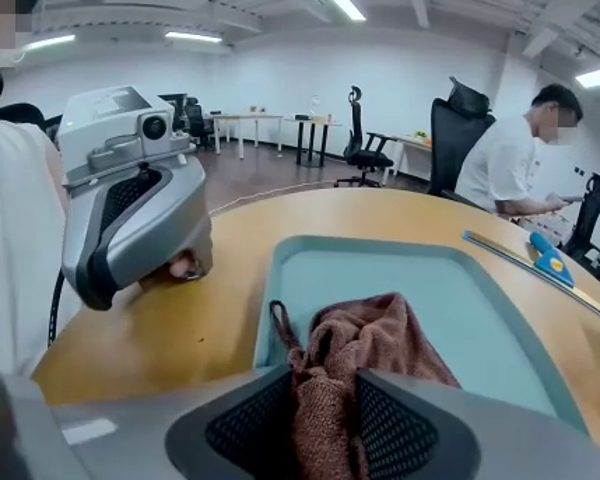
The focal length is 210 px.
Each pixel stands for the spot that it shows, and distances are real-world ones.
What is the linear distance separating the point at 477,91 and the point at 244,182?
2532 millimetres

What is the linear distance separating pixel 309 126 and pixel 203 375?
4330 mm

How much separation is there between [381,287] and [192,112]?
5146mm

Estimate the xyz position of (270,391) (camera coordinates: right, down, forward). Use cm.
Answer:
(-1.5, 7.0, 8.4)

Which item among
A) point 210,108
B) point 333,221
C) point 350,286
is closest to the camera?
point 350,286

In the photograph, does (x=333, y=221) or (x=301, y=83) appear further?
(x=301, y=83)

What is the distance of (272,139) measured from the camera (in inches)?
176.32

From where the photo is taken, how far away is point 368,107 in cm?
329.2

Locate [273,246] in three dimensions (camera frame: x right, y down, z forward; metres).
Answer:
(-0.030, 0.007, 0.235)

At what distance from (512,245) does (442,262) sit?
0.770 feet

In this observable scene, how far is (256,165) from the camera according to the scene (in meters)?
3.39

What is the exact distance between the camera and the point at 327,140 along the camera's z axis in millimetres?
3909

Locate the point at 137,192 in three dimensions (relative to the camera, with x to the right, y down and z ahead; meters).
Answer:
(-0.110, -0.034, 0.127)

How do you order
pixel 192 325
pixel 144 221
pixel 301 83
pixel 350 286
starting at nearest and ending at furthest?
pixel 144 221
pixel 192 325
pixel 350 286
pixel 301 83

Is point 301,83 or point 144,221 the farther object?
point 301,83

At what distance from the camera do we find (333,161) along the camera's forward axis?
3883mm

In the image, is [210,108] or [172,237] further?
[210,108]

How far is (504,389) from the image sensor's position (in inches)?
3.63

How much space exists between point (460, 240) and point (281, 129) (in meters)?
4.64

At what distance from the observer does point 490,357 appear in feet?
0.38

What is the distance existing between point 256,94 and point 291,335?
5.19 meters

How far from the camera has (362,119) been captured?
11.255 feet

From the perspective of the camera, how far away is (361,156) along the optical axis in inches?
90.34
